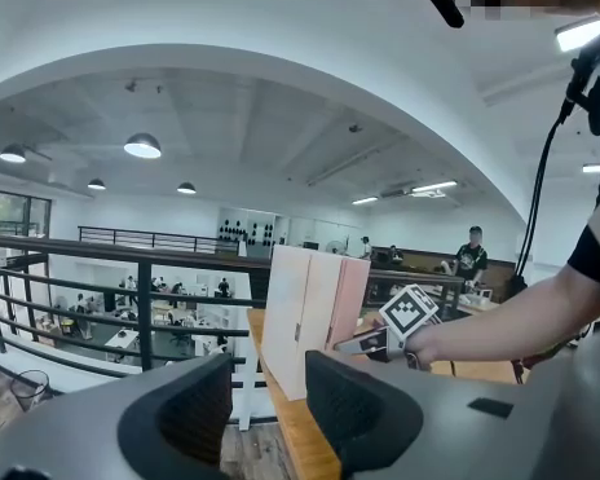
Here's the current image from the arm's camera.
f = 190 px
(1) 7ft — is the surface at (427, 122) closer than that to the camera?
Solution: yes
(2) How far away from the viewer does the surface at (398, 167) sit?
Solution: 15.4ft
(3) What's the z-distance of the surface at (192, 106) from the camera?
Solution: 9.8ft
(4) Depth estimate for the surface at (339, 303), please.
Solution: 1.1ft
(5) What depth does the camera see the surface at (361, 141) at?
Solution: 13.2ft
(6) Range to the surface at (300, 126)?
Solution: 12.5ft
